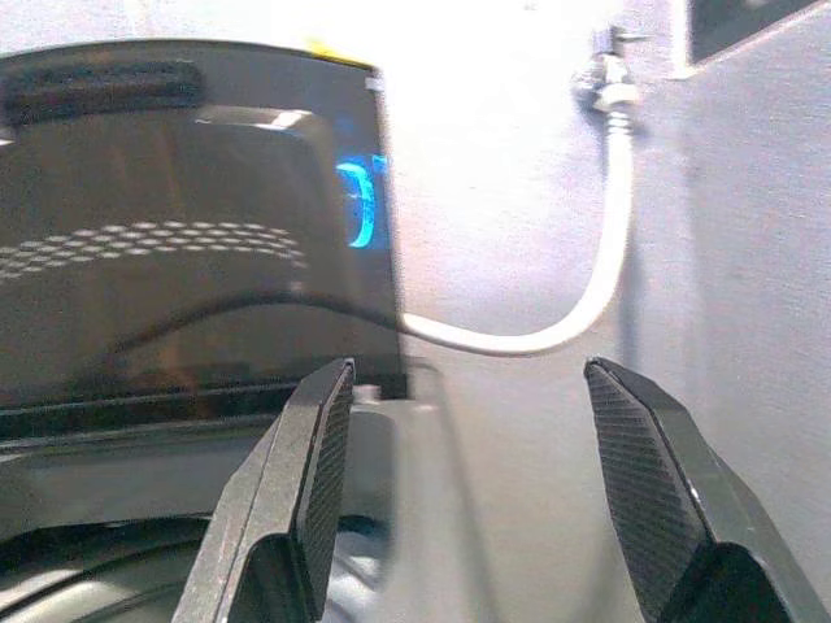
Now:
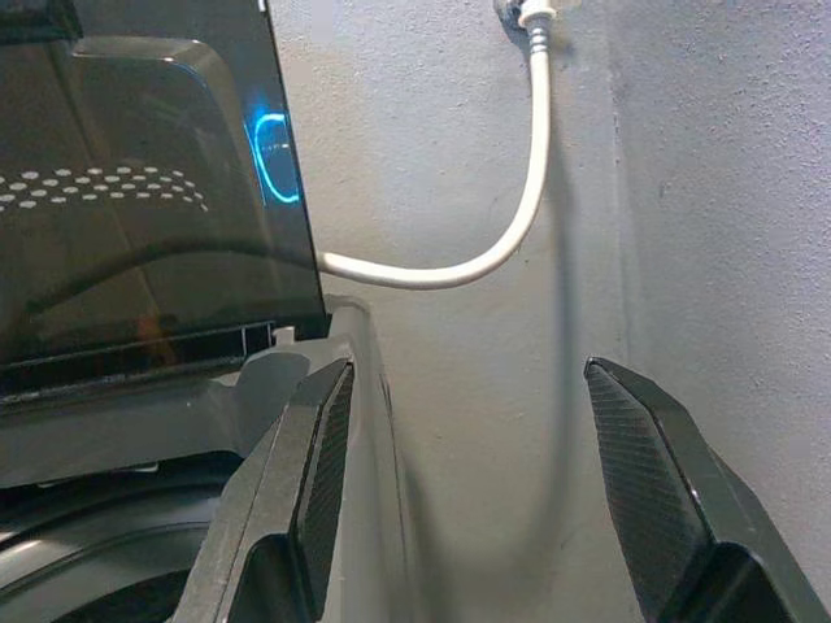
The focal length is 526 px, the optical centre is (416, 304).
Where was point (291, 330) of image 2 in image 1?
[371, 389]
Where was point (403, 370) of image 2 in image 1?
[460, 434]
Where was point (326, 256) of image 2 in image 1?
[406, 317]
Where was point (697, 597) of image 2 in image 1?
on the gripper
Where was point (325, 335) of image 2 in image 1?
[404, 396]
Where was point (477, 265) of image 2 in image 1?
[547, 334]
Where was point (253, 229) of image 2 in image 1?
[341, 287]
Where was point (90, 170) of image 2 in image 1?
[199, 224]
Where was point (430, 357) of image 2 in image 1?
[488, 423]
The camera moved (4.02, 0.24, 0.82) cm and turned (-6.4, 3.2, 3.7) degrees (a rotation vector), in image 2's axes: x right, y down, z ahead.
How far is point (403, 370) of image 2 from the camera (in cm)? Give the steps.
In image 1: (460, 434)
Lens distortion: small
Without the rotation = (460, 434) rotated by (6.4, -3.2, -3.7) degrees = (436, 371)
Parallax in x = 436 − 403 = 33 px
Pixels from centre = 436 − 416 = 20 px
Depth = (focal length × move right − pixels from centre × move ahead) ÷ parallax = (526 × 4.02 − 20 × 0.82) ÷ 33 = (2114.52 − 16.4) ÷ 33 = 2098.12 ÷ 33 = 63.6 cm
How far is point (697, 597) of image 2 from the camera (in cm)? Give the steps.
In image 1: it moves with the camera, so can't triangulate
Depth by eye ≈ 7.1 cm
